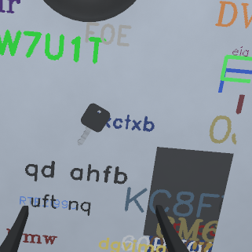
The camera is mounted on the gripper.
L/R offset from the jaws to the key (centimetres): 0.3 to the right
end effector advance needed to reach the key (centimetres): 16.7
